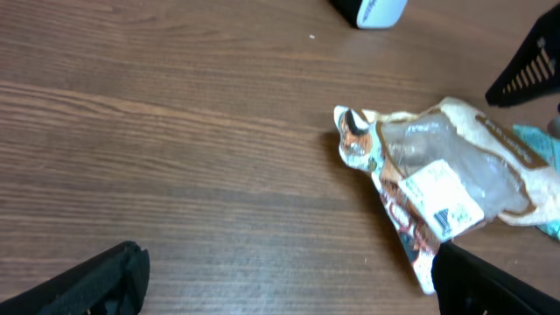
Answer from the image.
Q1. Which direction must the barcode be moved, horizontally, to be centred in the photograph?
A1. left

Q2. State which way the white label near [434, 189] must move sideways for it to be horizontally centred in the photo.
A2. left

Q3. Check this for me: is the white label wider than 0.9 inches?
A3. Yes.

